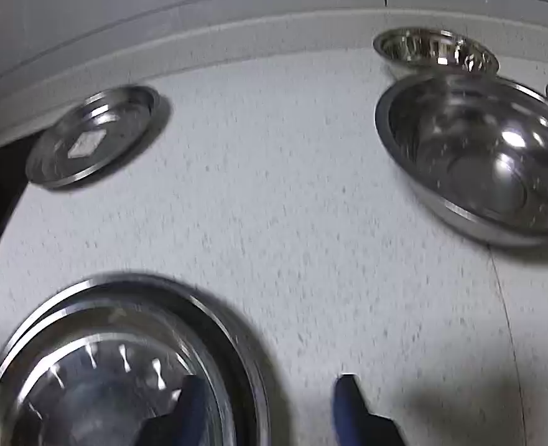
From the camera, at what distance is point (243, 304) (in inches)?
9.71

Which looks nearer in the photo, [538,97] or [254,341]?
[254,341]

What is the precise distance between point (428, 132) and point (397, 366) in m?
0.20

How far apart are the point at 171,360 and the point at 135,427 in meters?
0.05

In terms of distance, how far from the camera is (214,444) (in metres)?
0.17

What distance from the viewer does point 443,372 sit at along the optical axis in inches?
7.72

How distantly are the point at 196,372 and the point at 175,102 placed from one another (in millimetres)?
328

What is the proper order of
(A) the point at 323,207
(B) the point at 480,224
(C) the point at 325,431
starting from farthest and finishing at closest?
(A) the point at 323,207
(B) the point at 480,224
(C) the point at 325,431

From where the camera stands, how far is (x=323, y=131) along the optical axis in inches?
13.67

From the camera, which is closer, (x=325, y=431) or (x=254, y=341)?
(x=325, y=431)

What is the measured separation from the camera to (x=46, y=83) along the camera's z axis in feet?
1.59

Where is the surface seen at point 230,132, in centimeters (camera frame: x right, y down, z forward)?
(-4.2, -8.9, 36.8)

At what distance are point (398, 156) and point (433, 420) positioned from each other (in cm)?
16.6

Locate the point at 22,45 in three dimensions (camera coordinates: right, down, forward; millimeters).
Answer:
(-362, -283, 437)

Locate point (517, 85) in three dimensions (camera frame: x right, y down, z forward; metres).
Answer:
(0.208, -0.129, 0.271)

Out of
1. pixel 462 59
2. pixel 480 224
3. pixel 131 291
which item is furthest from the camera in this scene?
pixel 462 59

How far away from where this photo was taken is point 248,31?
1.451 ft

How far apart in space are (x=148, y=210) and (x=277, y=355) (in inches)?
6.84

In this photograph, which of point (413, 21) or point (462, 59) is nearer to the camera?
point (462, 59)

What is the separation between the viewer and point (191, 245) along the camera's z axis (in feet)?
0.94

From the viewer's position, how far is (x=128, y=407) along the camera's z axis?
0.21 meters

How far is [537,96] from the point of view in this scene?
0.26m

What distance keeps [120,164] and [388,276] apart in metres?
0.28
